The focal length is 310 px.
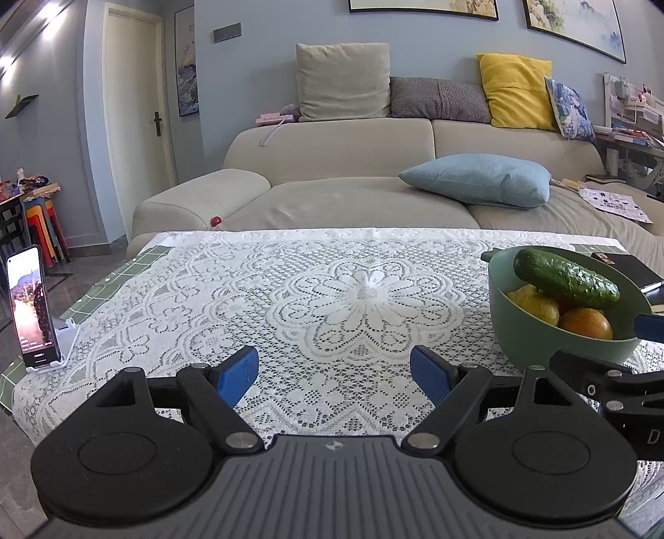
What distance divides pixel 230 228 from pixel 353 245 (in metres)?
0.380

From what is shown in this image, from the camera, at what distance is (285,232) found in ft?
2.215

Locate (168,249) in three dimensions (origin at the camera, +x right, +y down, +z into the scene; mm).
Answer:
(-386, -64, 651)

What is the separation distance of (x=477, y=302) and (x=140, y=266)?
635 mm

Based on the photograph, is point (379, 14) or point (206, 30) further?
point (206, 30)

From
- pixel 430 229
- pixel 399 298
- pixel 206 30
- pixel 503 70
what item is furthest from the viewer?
pixel 206 30

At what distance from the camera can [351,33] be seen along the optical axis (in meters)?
1.209

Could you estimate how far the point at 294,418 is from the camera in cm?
24.2

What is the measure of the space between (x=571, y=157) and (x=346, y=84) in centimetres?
117.1

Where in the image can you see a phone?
(31, 307)

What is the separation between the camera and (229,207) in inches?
38.37

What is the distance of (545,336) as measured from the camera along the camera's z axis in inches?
7.85

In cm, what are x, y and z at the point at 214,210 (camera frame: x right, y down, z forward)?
(-37.6, -21.1, 91.0)

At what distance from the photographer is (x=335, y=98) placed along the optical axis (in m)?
1.279

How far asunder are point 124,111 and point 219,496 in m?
2.928

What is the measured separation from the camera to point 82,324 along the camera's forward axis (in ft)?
1.235

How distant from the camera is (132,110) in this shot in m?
1.984

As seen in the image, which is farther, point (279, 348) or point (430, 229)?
point (430, 229)
